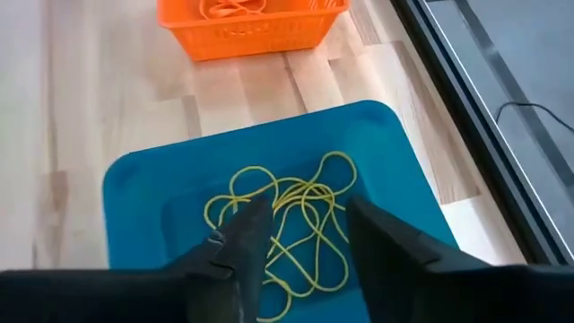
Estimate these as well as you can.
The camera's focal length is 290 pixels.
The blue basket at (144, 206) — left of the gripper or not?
Yep
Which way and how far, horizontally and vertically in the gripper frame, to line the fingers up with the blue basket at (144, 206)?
106 millimeters to the left, 44 millimeters down
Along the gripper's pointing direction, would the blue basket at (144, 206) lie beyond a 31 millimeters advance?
Yep
